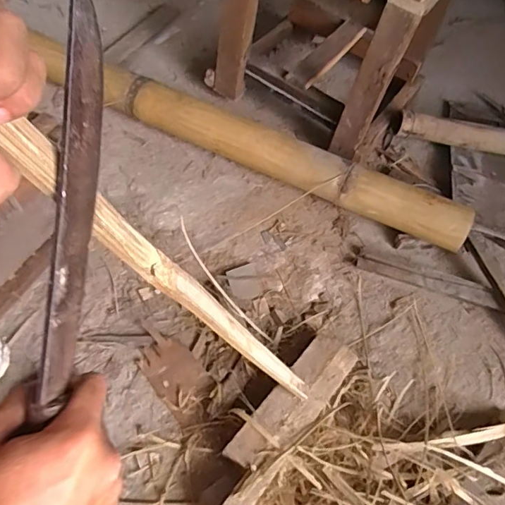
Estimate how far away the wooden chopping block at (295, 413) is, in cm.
72.3
